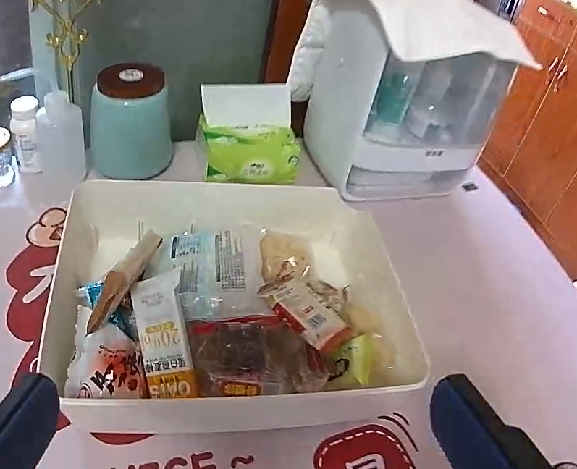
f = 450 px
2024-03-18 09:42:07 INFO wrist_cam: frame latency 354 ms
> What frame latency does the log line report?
354 ms
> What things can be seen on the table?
A white bin of packaged snacks, a lidded jar, a tissue pack, small bottles and a white cabinet-like box.
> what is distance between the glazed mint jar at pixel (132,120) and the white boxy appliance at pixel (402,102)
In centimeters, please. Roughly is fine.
It's about 34 cm.
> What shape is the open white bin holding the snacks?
It is roughly rectangular with rounded corners.
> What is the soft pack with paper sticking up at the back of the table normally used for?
It holds tissues for wiping hands, faces or small spills.
